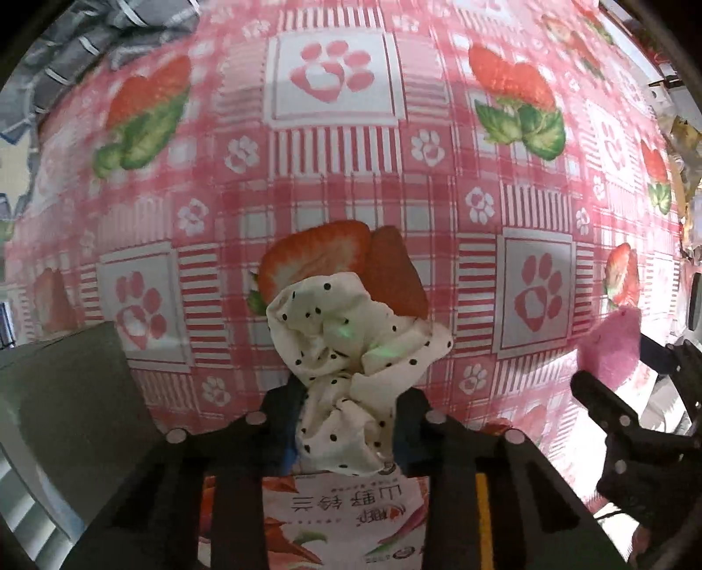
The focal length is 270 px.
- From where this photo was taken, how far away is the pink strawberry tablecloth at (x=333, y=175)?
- Along the camera's viewing axis, the pink strawberry tablecloth at (x=333, y=175) is 11.6 centimeters out.
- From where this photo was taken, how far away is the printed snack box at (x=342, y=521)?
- Along the camera's viewing axis, the printed snack box at (x=342, y=521) is 10.3 centimeters out.
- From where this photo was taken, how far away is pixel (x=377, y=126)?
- Along the camera's viewing axis, pixel (x=377, y=126) is 11.2 centimeters out.
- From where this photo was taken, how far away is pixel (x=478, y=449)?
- Along the camera's viewing axis, pixel (x=478, y=449) is 6.5 centimeters out.
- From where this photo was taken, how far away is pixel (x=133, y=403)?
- Along the camera's viewing axis, pixel (x=133, y=403) is 12.5 centimeters out.
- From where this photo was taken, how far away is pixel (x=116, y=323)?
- Along the camera's viewing axis, pixel (x=116, y=323) is 12.5 centimeters out.
